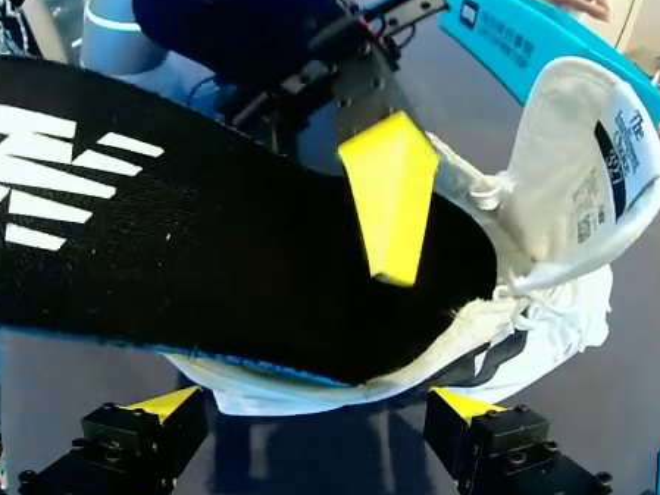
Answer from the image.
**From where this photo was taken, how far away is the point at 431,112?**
The picture puts the point at 431,112 at a depth of 31.1 centimeters.

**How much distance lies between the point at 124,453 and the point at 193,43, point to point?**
Straight-line distance, the point at 124,453 to the point at 193,43: 14.6 centimeters.

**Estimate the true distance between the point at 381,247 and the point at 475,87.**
Between the point at 381,247 and the point at 475,87, the distance is 41.0 centimeters.

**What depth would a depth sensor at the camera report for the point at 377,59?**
The camera's distance to the point at 377,59 comes out to 9.1 centimeters.

